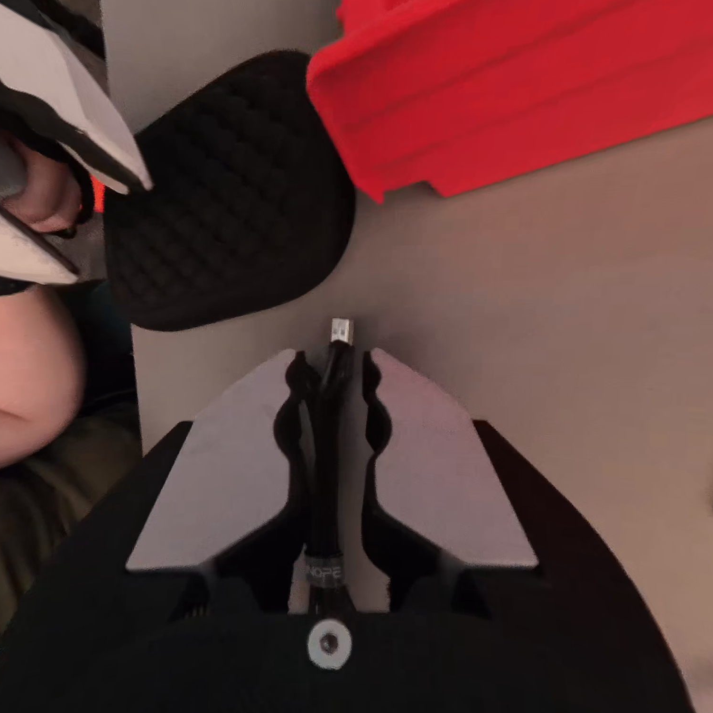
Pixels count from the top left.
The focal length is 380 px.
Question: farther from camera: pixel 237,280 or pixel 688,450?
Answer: Pixel 237,280.

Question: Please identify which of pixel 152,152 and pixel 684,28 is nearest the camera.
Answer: Pixel 684,28.

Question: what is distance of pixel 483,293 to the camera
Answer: 164 mm.

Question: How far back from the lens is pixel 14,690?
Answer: 44 mm.

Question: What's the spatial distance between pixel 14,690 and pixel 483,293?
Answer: 168 mm.

